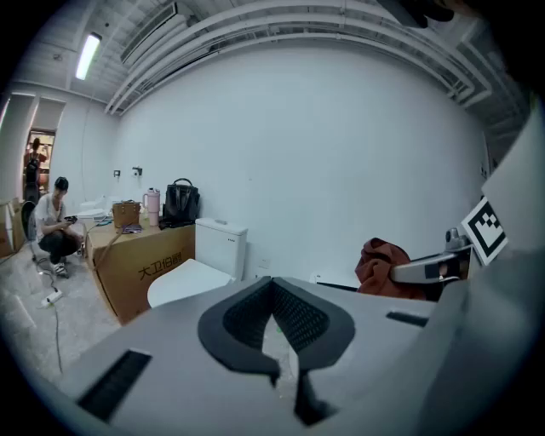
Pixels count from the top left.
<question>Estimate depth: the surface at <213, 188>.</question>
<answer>around 99 cm</answer>
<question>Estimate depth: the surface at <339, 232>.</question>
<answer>around 82 cm</answer>
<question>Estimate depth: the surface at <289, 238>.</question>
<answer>around 90 cm</answer>
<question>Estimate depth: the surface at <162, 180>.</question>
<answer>around 113 cm</answer>
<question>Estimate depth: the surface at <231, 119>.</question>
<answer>around 91 cm</answer>
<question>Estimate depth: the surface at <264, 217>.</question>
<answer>around 92 cm</answer>
